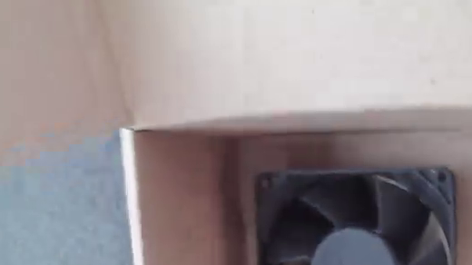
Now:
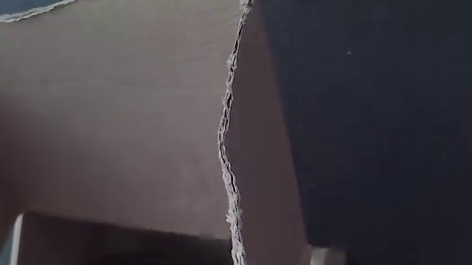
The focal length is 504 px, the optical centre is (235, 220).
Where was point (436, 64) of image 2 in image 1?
out of view
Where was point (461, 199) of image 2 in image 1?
out of view
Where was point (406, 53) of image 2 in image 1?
out of view
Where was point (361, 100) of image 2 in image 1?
out of view
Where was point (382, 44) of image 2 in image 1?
out of view
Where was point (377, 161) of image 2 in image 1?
out of view
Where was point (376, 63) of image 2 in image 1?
out of view
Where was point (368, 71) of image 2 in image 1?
out of view
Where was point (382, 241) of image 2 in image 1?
out of view
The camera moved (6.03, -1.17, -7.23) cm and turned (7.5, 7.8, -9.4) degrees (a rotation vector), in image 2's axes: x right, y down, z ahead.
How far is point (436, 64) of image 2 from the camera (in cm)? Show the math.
In image 1: out of view, so can't triangulate
Depth ≈ 28.3 cm
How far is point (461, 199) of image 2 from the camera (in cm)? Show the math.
In image 1: out of view, so can't triangulate
Depth ≈ 27.1 cm
